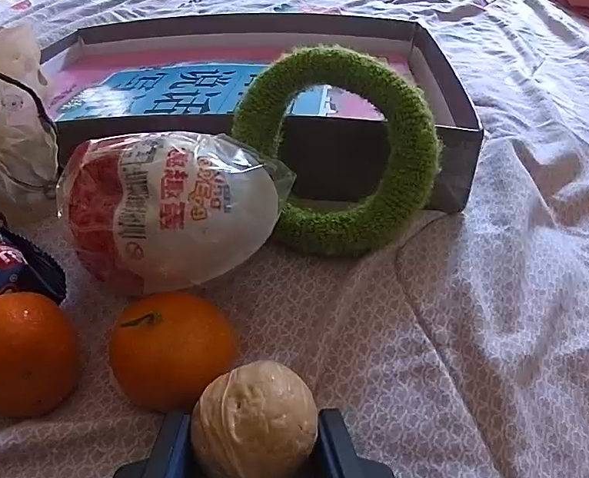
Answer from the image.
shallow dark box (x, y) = (461, 151)
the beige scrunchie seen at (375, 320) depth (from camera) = Not in view
